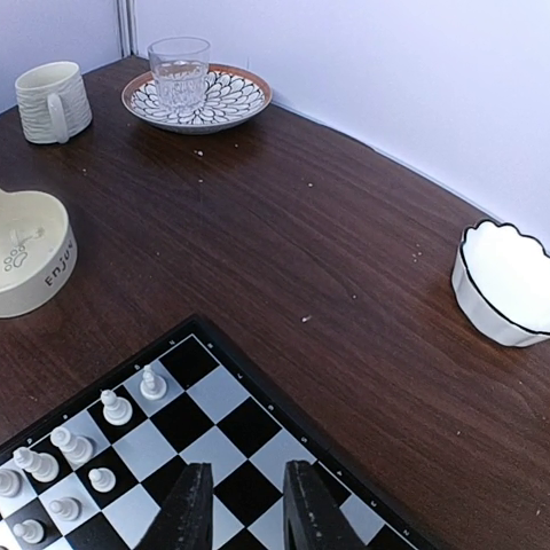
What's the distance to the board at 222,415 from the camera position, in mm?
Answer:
247mm.
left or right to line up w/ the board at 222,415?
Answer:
Left.
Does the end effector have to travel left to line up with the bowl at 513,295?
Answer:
Nope.
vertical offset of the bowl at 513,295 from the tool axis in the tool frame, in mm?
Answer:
70mm down.
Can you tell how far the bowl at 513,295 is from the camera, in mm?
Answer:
337mm.
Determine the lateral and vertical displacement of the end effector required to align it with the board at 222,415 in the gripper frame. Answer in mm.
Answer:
16mm left, 99mm down.
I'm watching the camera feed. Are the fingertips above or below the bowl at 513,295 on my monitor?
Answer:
Below.
